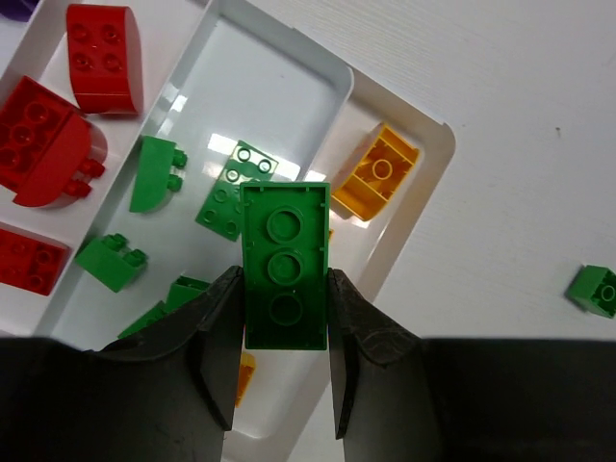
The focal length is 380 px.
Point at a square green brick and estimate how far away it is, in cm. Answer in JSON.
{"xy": [591, 289], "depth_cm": 30.8}
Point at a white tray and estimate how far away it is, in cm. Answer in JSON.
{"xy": [251, 81], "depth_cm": 26.6}
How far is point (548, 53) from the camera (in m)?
0.309
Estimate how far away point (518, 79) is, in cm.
30.6
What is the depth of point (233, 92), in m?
0.265
